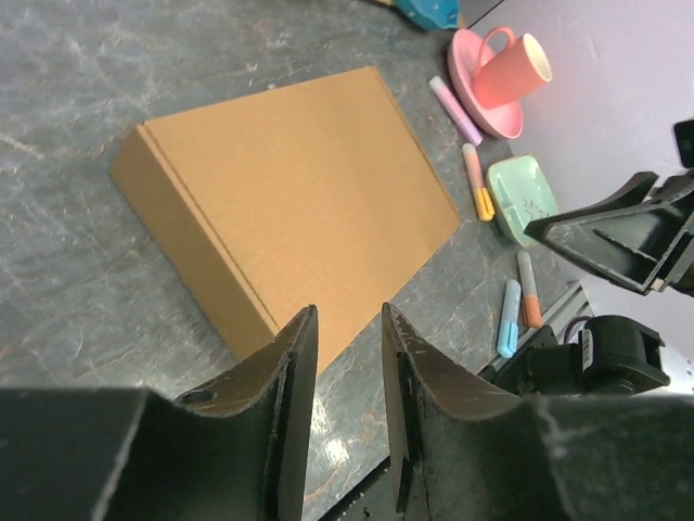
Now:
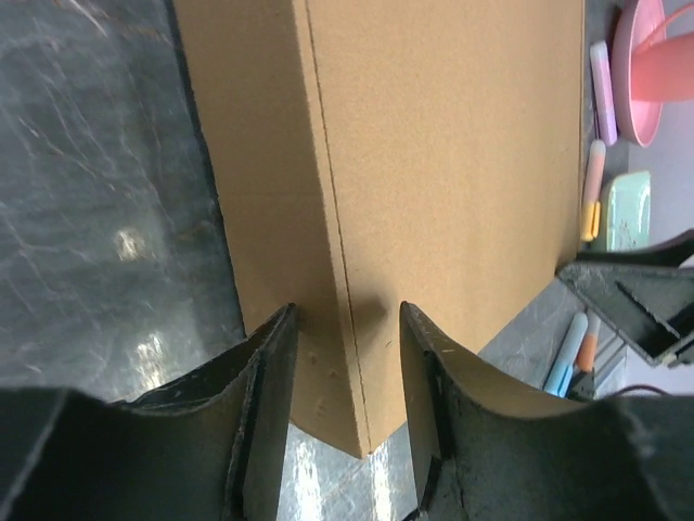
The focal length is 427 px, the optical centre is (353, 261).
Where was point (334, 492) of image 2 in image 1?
hidden
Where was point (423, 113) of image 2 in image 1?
[236, 142]
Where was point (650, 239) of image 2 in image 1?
[560, 208]
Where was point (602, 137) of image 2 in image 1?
[469, 140]
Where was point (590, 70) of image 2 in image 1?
[436, 97]
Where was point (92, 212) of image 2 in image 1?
[54, 255]
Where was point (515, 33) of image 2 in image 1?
[305, 86]
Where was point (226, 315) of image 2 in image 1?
[161, 309]
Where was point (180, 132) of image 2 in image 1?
[101, 202]
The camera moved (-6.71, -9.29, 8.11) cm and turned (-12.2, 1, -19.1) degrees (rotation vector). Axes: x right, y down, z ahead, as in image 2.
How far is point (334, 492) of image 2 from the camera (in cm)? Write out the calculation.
In image 1: hidden, so can't triangulate
Depth by eye ≈ 24.5 cm
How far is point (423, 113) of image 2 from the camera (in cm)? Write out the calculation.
In image 1: (236, 142)
Lens distortion: small
Corrected for the turn = (236, 142) rotated by (12.2, -1, 19.1) degrees = (282, -1)
Disparity in x = 282 - 423 = -141 px
Pixels from centre = 282 - 353 = -71 px
Depth = (focal length × move right - pixels from centre × move ahead) / disparity = (427 × (-6.71) - (-71) × 8.11) / (-141) = (-2865.17 - (-575.81)) / (-141) = -2289.36 / (-141) = 16.2 cm
